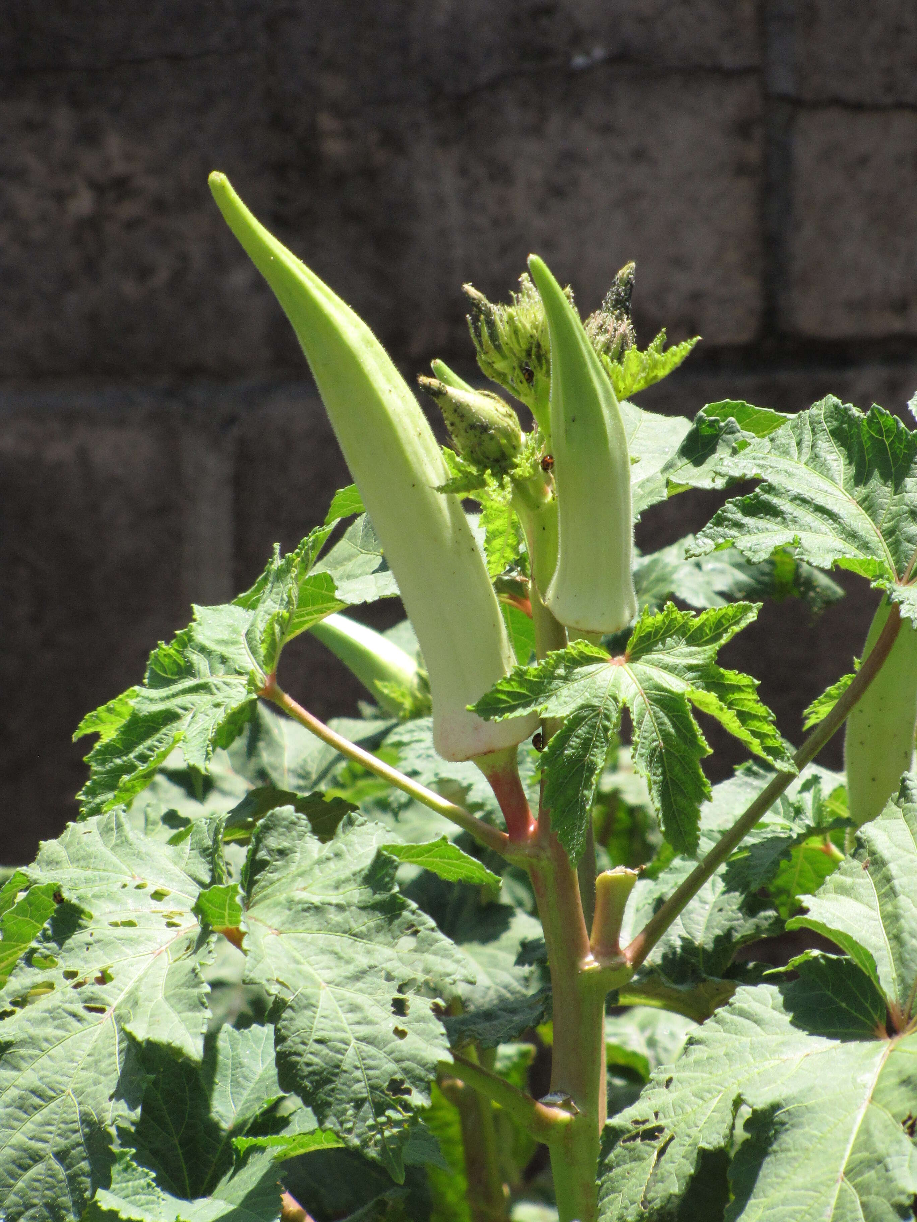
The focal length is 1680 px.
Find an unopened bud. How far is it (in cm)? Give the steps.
Position in the image: (478, 424)
Edge pixels: (418, 378), (513, 457)
Apparent span = √((513 - 418)² + (457 - 378)²) = 124 px
Actual span ≈ 3.1 cm
Distance = focal length × actual span / apparent span = 1680 × 3.1 / 124 = 42.0 cm
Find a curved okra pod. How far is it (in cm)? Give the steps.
Position in the image: (396, 491)
Edge pixels: (220, 174), (509, 746)
Apparent span = √((509 - 220)² + (746 - 174)²) = 641 px
Actual span ≈ 17.2 cm
Distance = focal length × actual span / apparent span = 1680 × 17.2 / 641 = 45.1 cm
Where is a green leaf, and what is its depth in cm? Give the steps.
Position in the image: (349, 976)
Edge pixels: (301, 815), (400, 1178)
Apparent span = √((400 - 301)² + (1178 - 815)²) = 376 px
Actual span ≈ 9.2 cm
Distance = focal length × actual span / apparent span = 1680 × 9.2 / 376 = 41.1 cm
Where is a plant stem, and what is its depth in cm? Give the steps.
Position in the image: (766, 798)
Edge pixels: (628, 962), (900, 615)
Apparent span = √((900 - 628)² + (962 - 615)²) = 441 px
Actual span ≈ 11.7 cm
Distance = focal length × actual span / apparent span = 1680 × 11.7 / 441 = 44.6 cm
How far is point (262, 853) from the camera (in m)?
0.443
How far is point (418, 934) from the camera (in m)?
0.421
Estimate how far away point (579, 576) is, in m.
0.432
